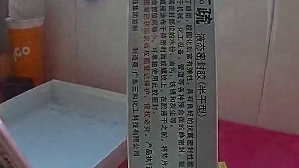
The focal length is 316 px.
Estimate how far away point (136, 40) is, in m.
0.091
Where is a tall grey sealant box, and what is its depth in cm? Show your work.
Location: (173, 137)
Opposite edges: (128, 148), (217, 147)
Size in pixels = sqrt((217 - 128)**2 + (148 - 147)**2) = 89 px
Actual size ~ 2.6 cm
Depth = focal length * actual size / size in pixels = 316 * 2.6 / 89 = 9.2 cm
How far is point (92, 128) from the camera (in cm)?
53.2
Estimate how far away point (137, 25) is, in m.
0.091
